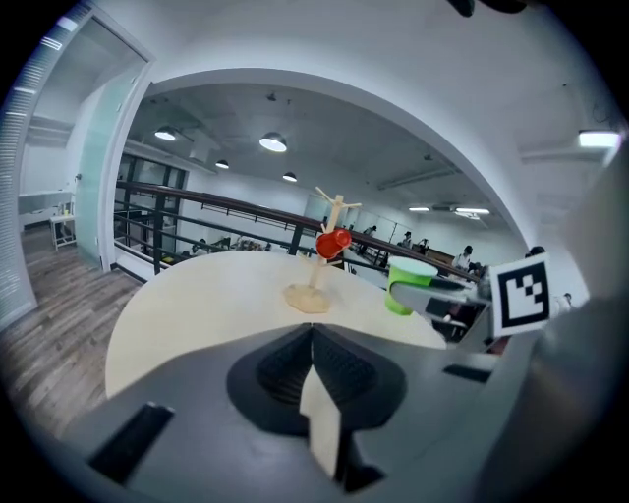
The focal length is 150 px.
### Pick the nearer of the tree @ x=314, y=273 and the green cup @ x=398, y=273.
green cup

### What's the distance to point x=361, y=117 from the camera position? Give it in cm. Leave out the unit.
235.6

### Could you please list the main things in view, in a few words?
Wooden stand, two cups, table, railing, gripper, people

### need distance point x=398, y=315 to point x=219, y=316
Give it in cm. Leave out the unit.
61.1

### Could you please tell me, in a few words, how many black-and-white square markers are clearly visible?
One marker

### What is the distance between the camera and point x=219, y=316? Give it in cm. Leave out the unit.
29.1

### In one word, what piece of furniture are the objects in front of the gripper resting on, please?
Table

